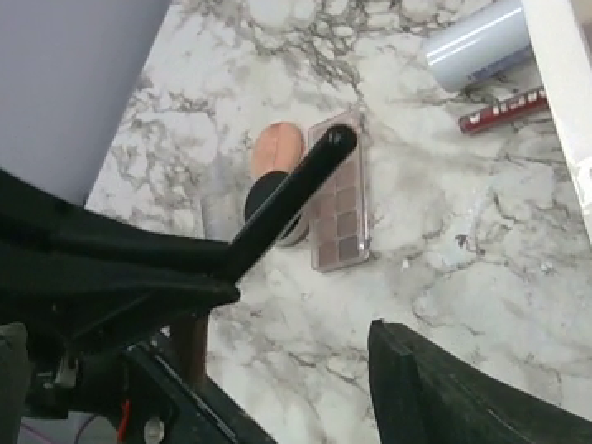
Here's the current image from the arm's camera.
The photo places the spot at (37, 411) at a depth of 569 mm.
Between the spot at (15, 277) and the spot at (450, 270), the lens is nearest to the spot at (15, 277).
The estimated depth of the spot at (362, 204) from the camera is 525 mm.
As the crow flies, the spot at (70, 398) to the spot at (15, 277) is 400 mm.
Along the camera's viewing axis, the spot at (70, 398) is 601 mm out.
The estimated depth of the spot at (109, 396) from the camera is 640 mm.
